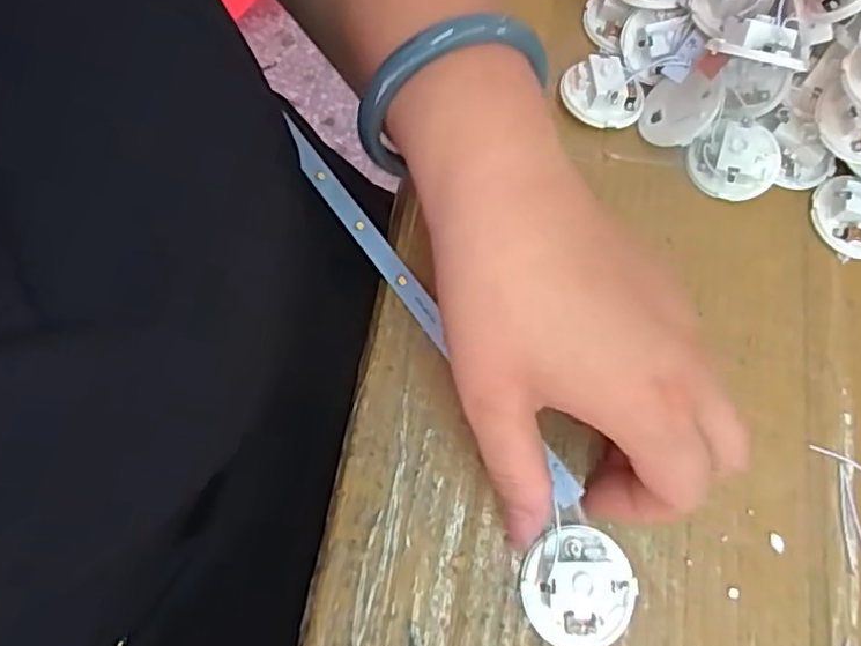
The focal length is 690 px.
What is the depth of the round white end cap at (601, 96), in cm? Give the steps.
Edge pixels: (558, 91), (644, 92)
Actual size ~ 3.8 cm
Apparent size = sqrt((644 - 558)**2 + (92 - 91)**2) = 86 px
Distance from the camera = focal length * actual size / apparent size = 690 * 3.8 / 86 = 30.5 cm
